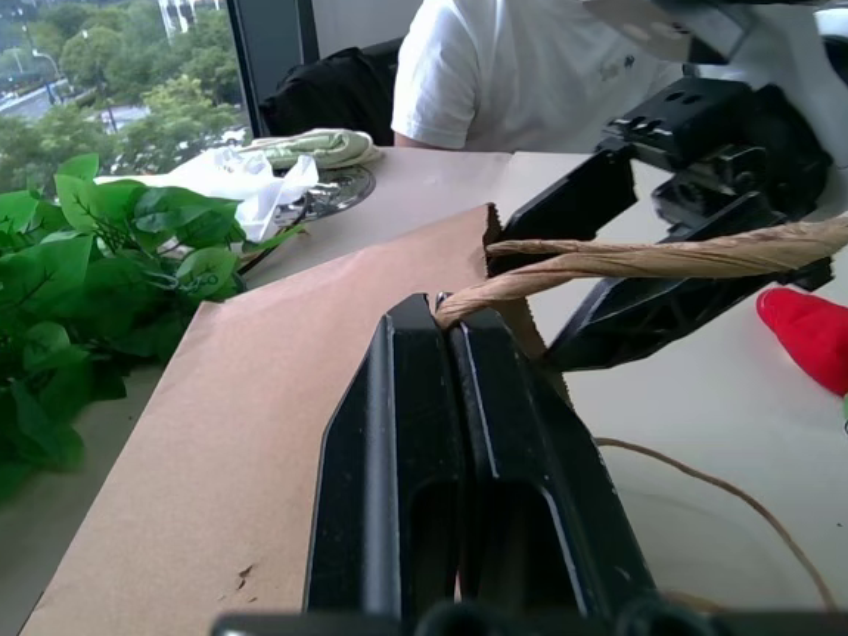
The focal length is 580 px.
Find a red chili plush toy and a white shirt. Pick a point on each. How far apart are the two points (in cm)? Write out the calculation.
Red chili plush toy: at (819, 329), depth ≈ 30.7 cm
White shirt: at (508, 68), depth ≈ 82.9 cm
Offset across the image ≈ 34.2 cm
Depth offset = 82.9 - 30.7 = 52.2 cm
Straight-line distance = √(offset across the image² + depth offset²) = √(34.2² + 52.2²) = 62.4 cm
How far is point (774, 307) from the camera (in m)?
0.338
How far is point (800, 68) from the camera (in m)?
0.164
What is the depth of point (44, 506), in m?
0.306
